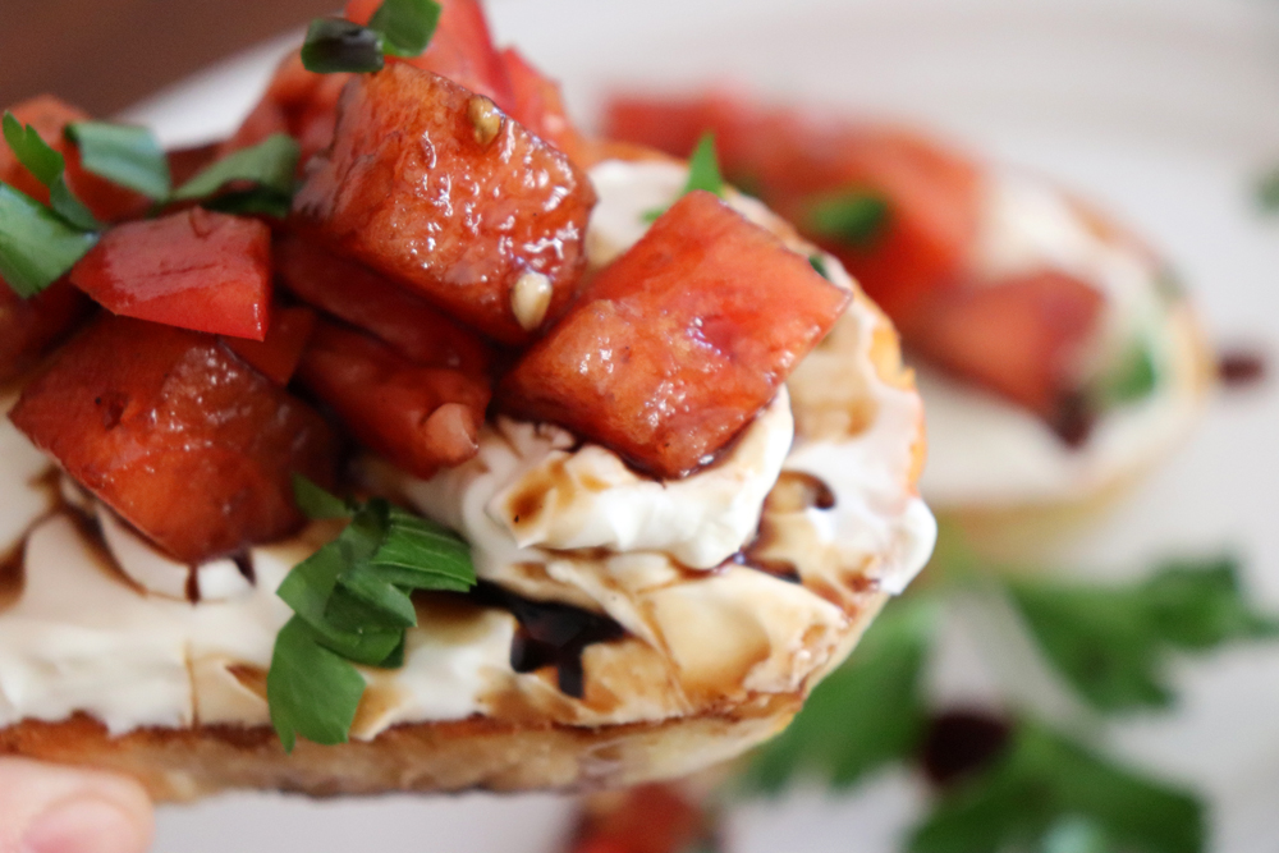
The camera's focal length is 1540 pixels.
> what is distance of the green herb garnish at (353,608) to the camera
~8.7 centimeters
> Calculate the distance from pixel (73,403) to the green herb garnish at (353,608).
~2.0 centimeters
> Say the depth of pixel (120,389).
~8.7 centimeters
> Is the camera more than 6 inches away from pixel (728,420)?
no
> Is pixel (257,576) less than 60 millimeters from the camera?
no
